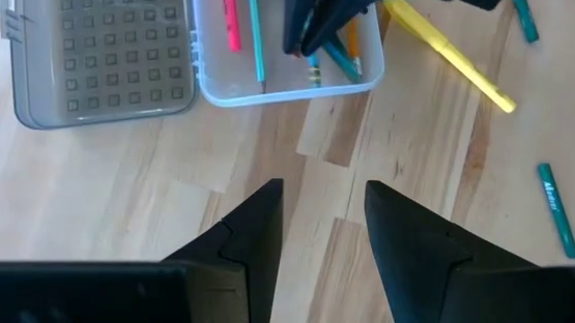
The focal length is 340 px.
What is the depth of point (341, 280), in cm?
25.6
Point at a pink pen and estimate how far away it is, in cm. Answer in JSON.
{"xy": [229, 1], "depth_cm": 26.7}
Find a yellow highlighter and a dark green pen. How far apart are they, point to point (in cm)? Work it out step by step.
Yellow highlighter: at (413, 22), depth ≈ 26.5 cm
Dark green pen: at (547, 177), depth ≈ 25.9 cm
Difference in the image plane ≈ 16.0 cm
Depth difference = 26.5 - 25.9 = 0.6 cm
Straight-line distance = √(difference in the image plane² + depth difference²) = √(16.0² + 0.6²) = 16.0 cm
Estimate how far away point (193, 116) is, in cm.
26.9
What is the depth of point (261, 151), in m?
0.27
